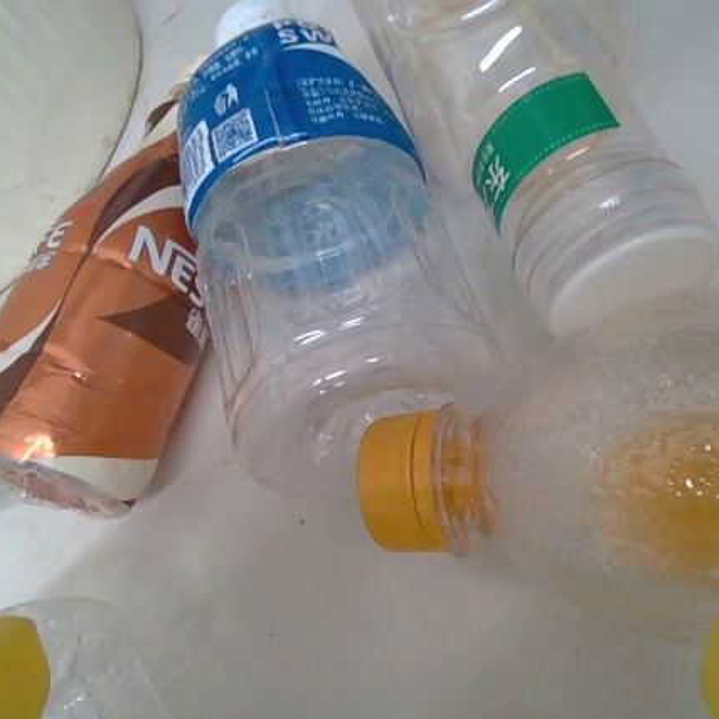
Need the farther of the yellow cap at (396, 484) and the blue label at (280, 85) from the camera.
I think the blue label.

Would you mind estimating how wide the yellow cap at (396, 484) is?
That'd be about 1.6 cm.

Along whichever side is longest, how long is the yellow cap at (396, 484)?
Estimated 2.8 cm.

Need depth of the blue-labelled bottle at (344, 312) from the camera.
The blue-labelled bottle at (344, 312) sits about 15.1 cm away.

